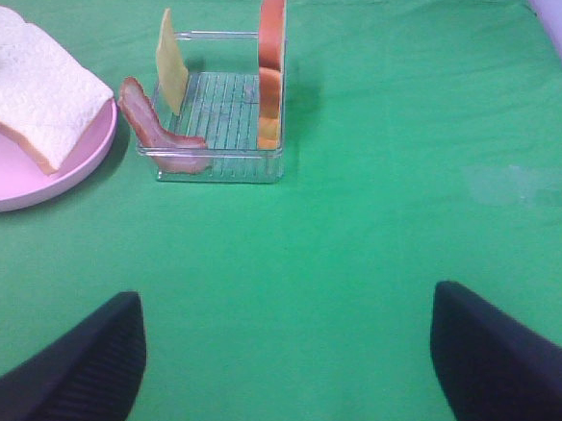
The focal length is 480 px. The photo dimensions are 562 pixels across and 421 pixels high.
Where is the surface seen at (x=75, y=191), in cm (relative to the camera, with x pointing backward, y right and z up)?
(-46.1, -19.6, 1.8)

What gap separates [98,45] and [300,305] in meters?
0.435

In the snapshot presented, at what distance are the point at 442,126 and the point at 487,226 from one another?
134 millimetres

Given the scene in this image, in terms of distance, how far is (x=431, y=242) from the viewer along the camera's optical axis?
0.427m

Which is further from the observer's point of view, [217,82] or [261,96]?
[217,82]

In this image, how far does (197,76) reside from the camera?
0.572 m

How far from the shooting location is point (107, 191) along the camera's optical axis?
462mm

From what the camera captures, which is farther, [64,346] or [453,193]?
[453,193]

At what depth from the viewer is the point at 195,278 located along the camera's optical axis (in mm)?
405

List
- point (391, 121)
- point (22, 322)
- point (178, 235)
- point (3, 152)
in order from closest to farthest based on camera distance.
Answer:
point (22, 322), point (178, 235), point (3, 152), point (391, 121)

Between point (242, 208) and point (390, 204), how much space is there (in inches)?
5.51

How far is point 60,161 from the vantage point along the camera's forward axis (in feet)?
1.523

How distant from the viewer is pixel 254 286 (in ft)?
1.314

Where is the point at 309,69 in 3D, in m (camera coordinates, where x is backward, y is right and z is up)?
(-0.581, 0.035, 0.172)

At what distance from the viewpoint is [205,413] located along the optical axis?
1.119 ft

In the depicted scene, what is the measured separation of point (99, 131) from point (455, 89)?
0.400 m

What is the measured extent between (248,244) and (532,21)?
51.4 centimetres

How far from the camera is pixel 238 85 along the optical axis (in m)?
0.563

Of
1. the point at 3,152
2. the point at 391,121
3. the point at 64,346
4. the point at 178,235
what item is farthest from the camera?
the point at 391,121

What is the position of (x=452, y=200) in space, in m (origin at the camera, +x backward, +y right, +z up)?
(-0.457, 0.163, 0.010)

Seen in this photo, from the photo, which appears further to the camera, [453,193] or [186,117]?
[186,117]

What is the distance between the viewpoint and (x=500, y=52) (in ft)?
1.978
